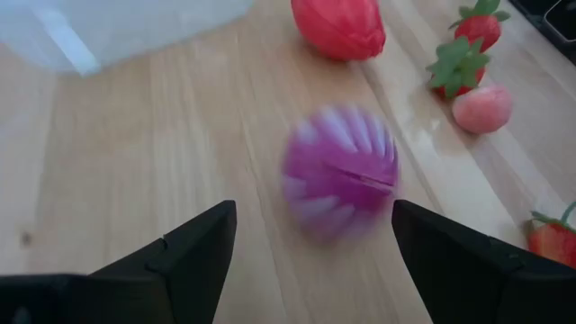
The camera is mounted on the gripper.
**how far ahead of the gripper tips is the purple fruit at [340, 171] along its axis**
That'd be 1 cm.

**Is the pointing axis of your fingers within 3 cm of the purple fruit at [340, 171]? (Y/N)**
Y

